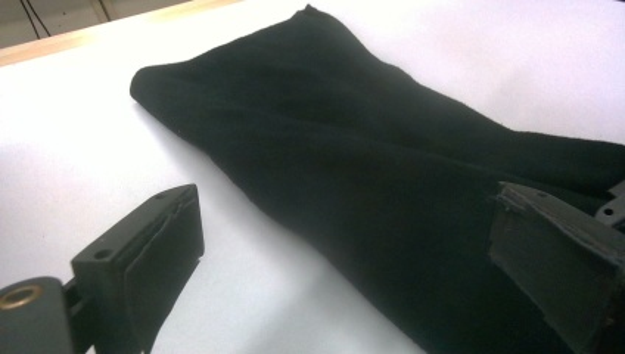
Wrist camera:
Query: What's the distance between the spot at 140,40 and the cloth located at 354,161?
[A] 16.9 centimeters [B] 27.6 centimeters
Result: B
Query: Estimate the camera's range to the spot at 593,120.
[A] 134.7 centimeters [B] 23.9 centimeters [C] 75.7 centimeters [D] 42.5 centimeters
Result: B
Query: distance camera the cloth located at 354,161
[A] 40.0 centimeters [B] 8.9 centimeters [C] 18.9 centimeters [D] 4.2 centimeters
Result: C
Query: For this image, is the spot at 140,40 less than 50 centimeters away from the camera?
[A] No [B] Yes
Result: B
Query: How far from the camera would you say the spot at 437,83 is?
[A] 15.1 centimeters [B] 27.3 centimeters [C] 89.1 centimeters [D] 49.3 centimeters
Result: B
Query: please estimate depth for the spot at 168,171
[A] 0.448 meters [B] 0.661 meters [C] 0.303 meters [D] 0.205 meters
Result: D
